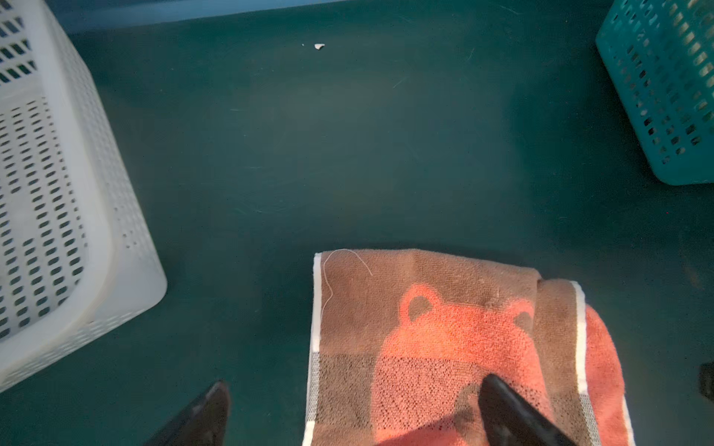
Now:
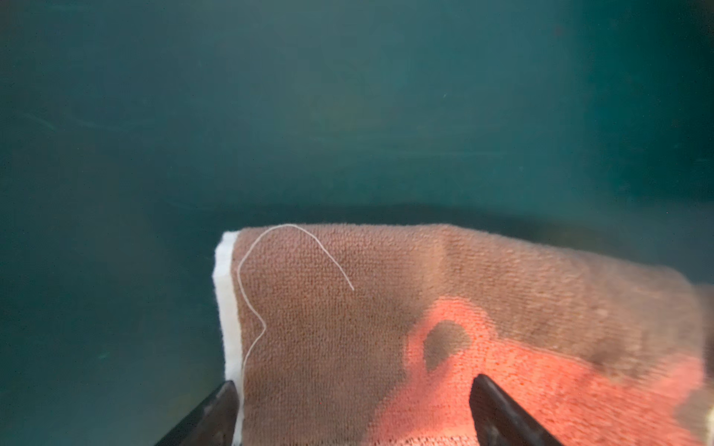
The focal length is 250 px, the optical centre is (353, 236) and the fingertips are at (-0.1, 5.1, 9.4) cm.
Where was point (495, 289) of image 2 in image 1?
[438, 276]
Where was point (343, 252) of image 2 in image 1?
[367, 259]
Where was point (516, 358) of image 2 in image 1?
[454, 312]
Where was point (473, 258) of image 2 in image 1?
[427, 262]
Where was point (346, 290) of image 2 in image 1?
[369, 277]
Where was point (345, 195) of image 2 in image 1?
[374, 236]
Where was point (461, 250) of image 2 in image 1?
[421, 259]
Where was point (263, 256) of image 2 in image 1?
[334, 262]
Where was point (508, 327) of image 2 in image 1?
[447, 295]
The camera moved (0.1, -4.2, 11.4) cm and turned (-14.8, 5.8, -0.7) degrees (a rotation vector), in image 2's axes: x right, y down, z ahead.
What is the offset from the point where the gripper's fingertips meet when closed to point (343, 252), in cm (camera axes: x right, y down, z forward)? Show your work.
Match in image 1: (367, 259)
Lens distortion: small
Corrected for the turn = (367, 259) rotated by (14.8, -5.8, 0.7) degrees = (342, 194)
Shift in y = 194 - 252 = -58 px
Pixels from centre = 194 - 236 = -42 px
Depth = (focal length × move down - pixels from centre × move ahead) / shift = (250 × (-4.2) - (-42) × 11.4) / (-58) = (-1050 - (-478.8)) / (-58) = -571.2 / (-58) = 9.8 cm
Right of the camera = (x - centre x) × depth / focal length = (343 - 353) × 9.8 / 250 = -0.4 cm
Down from the camera = (y - centre y) × depth / focal length = (252 - 236) × 9.8 / 250 = 0.6 cm
From the fingertips = (right, down, depth) - fingertips = (-0.4, 0.6, 9.8) - (-0.1, 5.1, 9.4) = (-0.3, -4.5, 0.4) cm
Between the fingers? no
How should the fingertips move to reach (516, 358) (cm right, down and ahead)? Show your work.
Match in image 1: (454, 312)
Lens distortion: small
Corrected for the turn = (454, 312) rotated by (14.8, -5.8, 0.7) degrees = (421, 245)
Shift in y = 245 - 358 = -113 px
Pixels from centre = 245 - 236 = 9 px
Depth = (focal length × move down - pixels from centre × move ahead) / shift = (250 × (-4.2) - 9 × 11.4) / (-113) = (-1050 - 102.6) / (-113) = -1152.6 / (-113) = 10.2 cm
Right of the camera ≈ 6.7 cm
Down from the camera ≈ 4.7 cm
From the fingertips = (right, down, depth) - fingertips = (6.7, 4.7, 10.2) - (-0.1, 5.1, 9.4) = (6.8, -0.4, 0.8) cm
Between the fingers? no
